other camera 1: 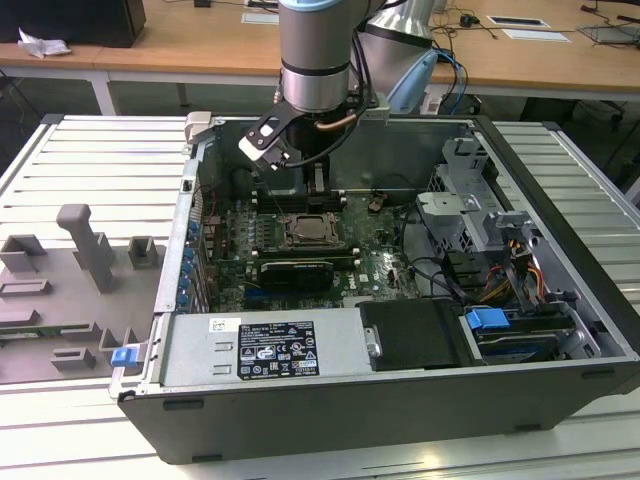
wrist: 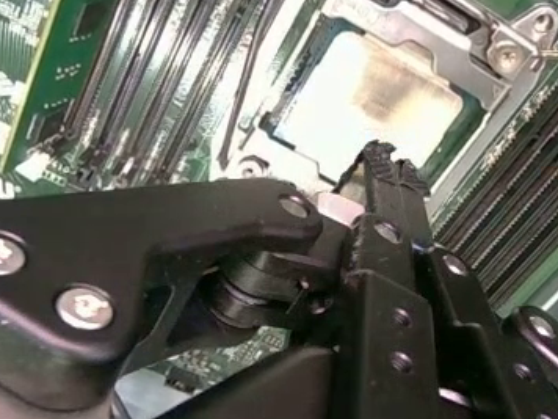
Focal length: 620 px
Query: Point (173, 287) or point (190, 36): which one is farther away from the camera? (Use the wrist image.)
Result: point (190, 36)
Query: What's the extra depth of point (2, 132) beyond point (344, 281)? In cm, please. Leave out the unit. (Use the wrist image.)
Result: 9.9
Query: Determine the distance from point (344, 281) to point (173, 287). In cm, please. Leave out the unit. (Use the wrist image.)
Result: 3.0
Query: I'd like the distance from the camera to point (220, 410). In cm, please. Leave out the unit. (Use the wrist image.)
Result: 7.0
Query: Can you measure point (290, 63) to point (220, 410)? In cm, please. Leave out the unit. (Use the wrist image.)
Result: 12.8
